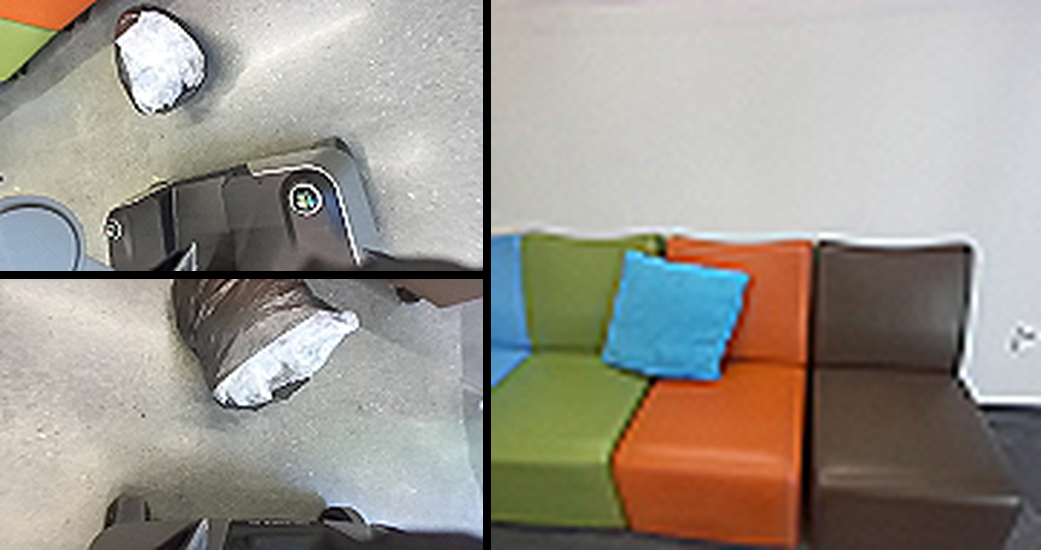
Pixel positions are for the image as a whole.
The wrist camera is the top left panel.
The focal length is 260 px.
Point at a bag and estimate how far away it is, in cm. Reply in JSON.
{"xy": [162, 65], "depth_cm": 72.7}
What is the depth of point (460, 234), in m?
0.560
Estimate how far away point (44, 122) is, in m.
1.386
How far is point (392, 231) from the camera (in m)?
0.623
